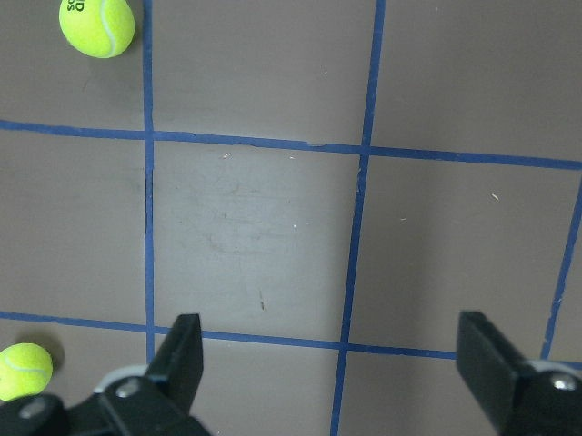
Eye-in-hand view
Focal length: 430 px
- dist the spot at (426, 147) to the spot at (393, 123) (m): 0.045
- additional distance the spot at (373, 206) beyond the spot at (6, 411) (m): 0.382
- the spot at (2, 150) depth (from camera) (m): 0.479
